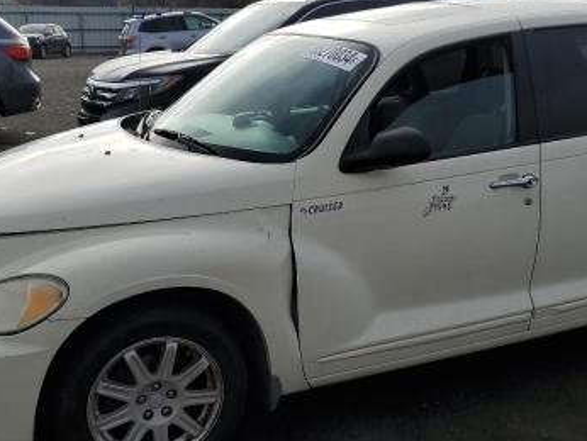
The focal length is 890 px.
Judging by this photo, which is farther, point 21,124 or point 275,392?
point 21,124

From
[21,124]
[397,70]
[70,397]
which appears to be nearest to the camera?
[70,397]

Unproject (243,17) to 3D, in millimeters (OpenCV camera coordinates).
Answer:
(-515, -2095, 9263)

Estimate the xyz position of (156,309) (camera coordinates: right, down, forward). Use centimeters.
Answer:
(-48, 32, 318)

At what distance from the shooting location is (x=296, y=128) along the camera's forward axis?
3620 millimetres

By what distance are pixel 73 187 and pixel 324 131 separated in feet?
3.22

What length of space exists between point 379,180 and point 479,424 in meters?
1.18

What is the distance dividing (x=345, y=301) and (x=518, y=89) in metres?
1.25

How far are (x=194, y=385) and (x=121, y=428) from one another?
301 millimetres

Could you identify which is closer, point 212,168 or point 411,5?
point 212,168

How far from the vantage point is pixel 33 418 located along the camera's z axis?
3.09m

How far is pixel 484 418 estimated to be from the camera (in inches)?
153

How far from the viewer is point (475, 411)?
396 centimetres

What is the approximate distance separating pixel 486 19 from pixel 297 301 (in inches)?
61.1

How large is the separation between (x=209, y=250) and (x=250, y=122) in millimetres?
802

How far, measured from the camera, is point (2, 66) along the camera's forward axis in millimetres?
10266

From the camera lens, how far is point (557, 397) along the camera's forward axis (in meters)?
4.10

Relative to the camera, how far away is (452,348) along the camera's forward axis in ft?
12.3

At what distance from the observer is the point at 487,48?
12.7 feet

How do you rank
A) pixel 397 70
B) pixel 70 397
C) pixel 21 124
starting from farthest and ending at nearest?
1. pixel 21 124
2. pixel 397 70
3. pixel 70 397

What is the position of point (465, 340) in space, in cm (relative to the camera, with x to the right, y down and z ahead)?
(73, 51, 378)

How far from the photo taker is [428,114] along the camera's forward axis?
3.71 meters
